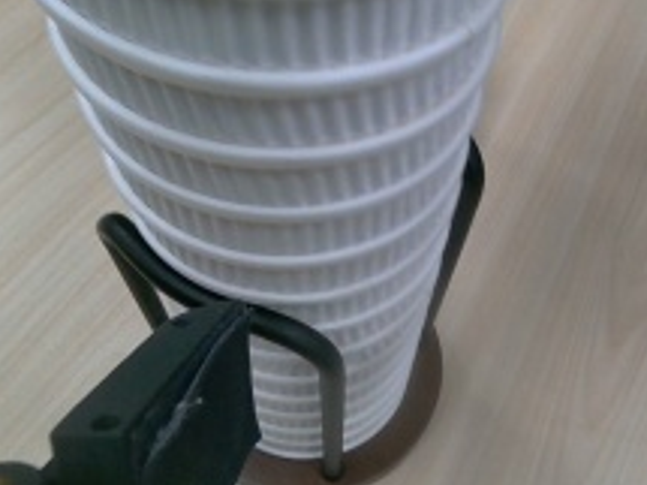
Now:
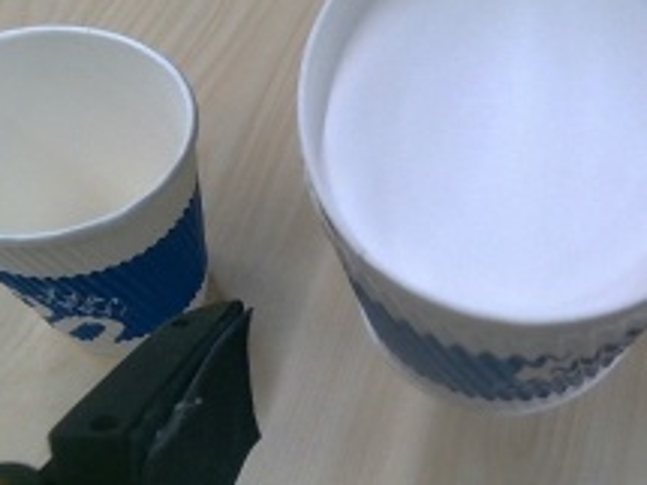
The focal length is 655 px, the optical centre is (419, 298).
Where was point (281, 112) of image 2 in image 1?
hidden
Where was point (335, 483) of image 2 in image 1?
[506, 250]
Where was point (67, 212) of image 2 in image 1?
hidden
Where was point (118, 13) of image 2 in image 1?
out of view
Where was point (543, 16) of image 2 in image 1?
out of view
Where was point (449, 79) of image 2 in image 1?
out of view
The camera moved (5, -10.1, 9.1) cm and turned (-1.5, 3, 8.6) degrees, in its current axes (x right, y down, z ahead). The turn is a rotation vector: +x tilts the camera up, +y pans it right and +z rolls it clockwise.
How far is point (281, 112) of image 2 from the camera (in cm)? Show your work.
Match in image 1: hidden, so can't triangulate
Depth ≈ 31.0 cm
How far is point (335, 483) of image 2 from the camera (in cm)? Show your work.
Match in image 1: (506, 250)
Lens distortion: small
Corrected for the turn = (506, 250) rotated by (1.5, -3, -8.6) degrees = (462, 223)
Shift in y = 223 - 483 = -260 px
Pixels from centre = 223 - 298 = -75 px
Depth = (focal length · move down - pixels from centre · move ahead) / shift = (655 · (-10.1) - (-75) · 9.1) / (-260) = (-6615.5 - (-682.5)) / (-260) = -5933 / (-260) = 22.8 cm
